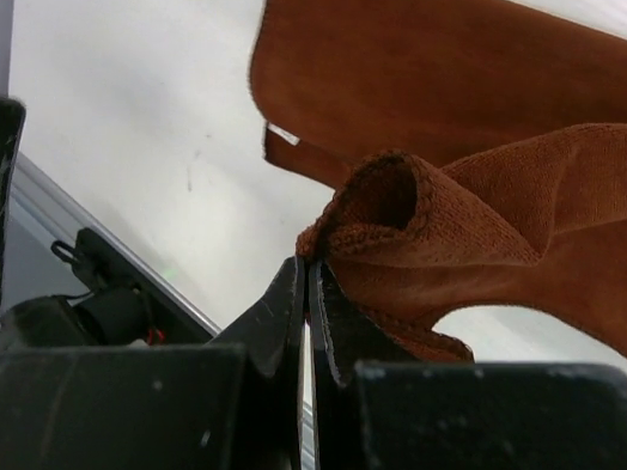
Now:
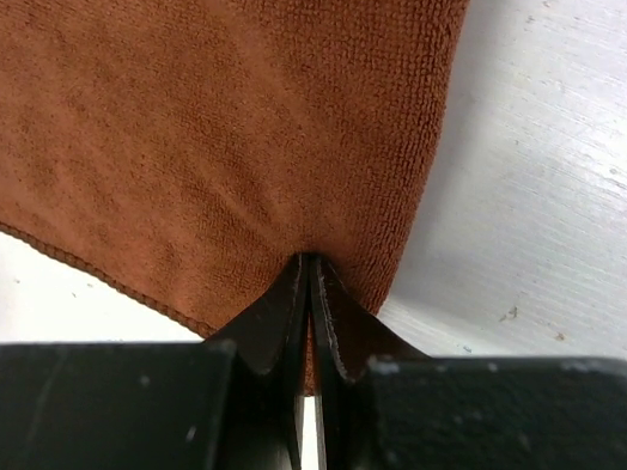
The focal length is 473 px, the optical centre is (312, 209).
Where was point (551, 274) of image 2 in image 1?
out of view
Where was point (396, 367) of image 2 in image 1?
on the gripper
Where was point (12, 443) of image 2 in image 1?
on the gripper
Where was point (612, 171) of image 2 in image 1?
out of view
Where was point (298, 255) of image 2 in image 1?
moved
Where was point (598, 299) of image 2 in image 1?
out of view
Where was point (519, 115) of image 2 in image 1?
out of view
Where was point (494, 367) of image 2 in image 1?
on the gripper
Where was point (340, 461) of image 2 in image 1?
on the gripper
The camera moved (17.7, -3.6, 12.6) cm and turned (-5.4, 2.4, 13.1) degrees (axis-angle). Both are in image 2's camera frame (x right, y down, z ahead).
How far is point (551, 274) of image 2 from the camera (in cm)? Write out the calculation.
In image 1: out of view, so can't triangulate
Depth by eye ~ 12.4 cm
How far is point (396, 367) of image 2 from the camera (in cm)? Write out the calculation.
In image 1: it moves with the camera, so can't triangulate
Depth by eye ~ 3.3 cm
